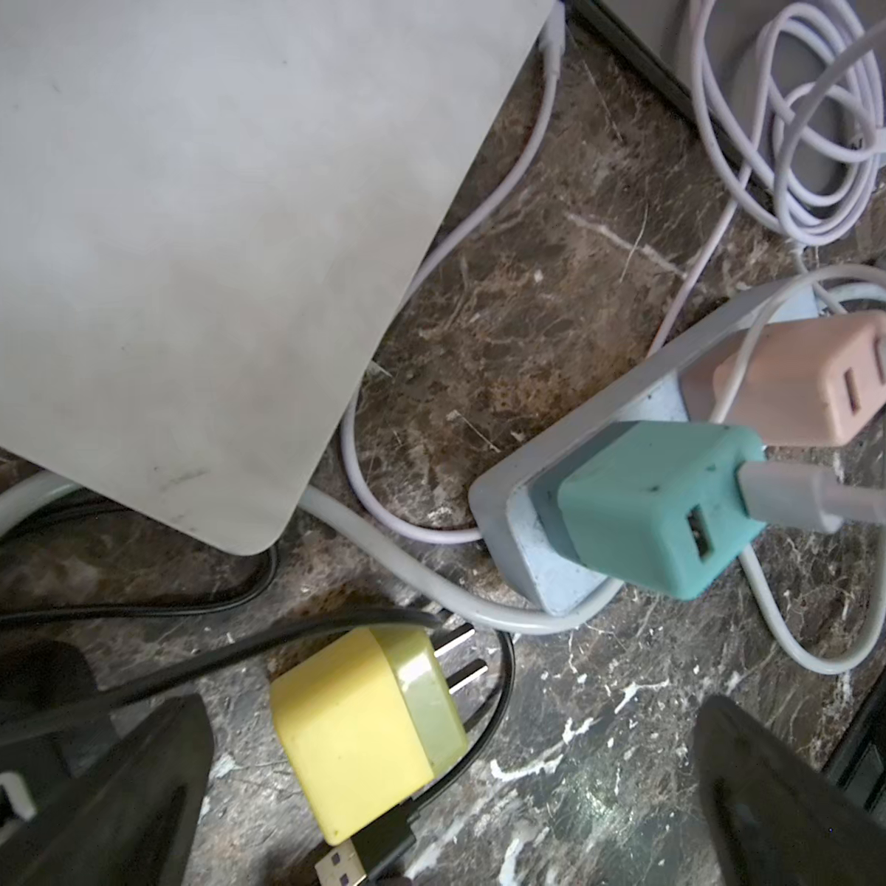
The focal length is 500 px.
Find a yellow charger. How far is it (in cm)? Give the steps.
Location: (371, 733)
Endpoints: (290, 762), (449, 690)
Size in pixels = √((449 − 290)² + (762 − 690)²) = 175 px
Actual size ≈ 4.4 cm
Distance = focal length × actual size ÷ size in pixels = 500 × 4.4 ÷ 175 = 12.6 cm
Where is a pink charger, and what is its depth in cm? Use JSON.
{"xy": [814, 392], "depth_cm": 13.7}
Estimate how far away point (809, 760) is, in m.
0.257
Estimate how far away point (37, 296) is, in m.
0.110
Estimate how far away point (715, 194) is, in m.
0.226
